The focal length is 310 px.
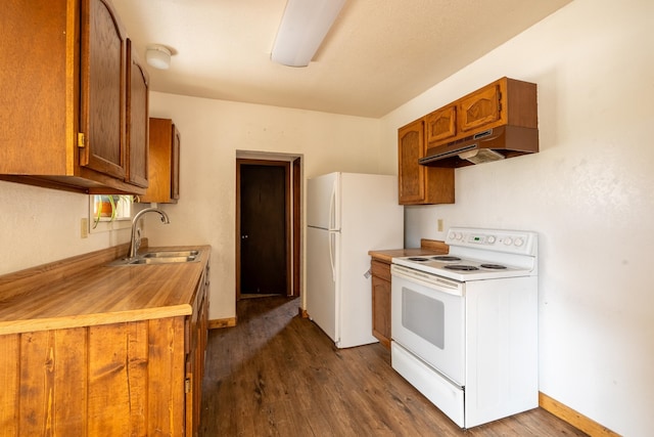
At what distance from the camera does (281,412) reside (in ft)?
6.45

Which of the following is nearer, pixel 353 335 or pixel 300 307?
pixel 353 335

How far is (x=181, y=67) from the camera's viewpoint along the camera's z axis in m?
2.65

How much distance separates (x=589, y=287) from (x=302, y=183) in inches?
110

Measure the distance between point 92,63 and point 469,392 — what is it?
2.32 meters

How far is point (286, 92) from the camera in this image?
317 centimetres

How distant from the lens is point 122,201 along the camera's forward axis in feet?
8.46

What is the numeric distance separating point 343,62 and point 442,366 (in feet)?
7.75

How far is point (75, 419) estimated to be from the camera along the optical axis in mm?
1006

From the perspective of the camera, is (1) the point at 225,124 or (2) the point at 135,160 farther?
(1) the point at 225,124

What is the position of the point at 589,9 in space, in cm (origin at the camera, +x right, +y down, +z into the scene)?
(148, -118, 177)

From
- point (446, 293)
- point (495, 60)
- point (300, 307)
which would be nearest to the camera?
point (446, 293)

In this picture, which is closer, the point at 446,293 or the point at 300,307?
the point at 446,293

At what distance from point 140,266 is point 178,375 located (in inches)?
43.0

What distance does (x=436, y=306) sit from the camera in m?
2.00

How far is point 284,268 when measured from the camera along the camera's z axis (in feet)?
15.6

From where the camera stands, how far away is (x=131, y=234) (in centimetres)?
257

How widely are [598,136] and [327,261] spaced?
7.29 feet

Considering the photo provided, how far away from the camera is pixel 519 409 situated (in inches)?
76.2

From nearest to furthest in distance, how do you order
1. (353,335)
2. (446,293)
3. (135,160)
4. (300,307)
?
(135,160) → (446,293) → (353,335) → (300,307)

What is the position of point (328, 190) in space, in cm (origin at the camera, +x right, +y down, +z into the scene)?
(1, -27, 303)

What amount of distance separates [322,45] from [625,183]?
2043 millimetres

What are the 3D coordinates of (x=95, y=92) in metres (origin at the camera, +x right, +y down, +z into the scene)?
(-0.79, -0.43, 1.06)
